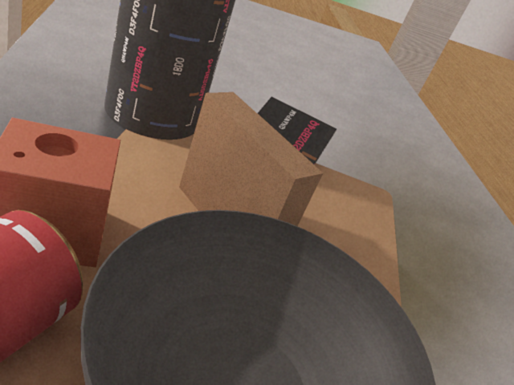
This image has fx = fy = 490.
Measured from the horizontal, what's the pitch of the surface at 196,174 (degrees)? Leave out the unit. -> 90
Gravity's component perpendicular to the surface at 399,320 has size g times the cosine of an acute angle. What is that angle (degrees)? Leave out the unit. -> 83
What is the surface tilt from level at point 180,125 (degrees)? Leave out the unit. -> 90
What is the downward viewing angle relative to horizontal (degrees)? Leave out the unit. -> 34
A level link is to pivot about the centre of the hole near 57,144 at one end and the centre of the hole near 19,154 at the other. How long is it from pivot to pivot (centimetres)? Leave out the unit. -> 2.9
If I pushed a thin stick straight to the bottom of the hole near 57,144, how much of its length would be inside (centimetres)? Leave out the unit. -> 1.2
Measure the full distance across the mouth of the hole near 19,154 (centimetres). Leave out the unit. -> 0.7
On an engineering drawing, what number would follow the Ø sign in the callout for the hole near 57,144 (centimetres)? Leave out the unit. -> 2.9
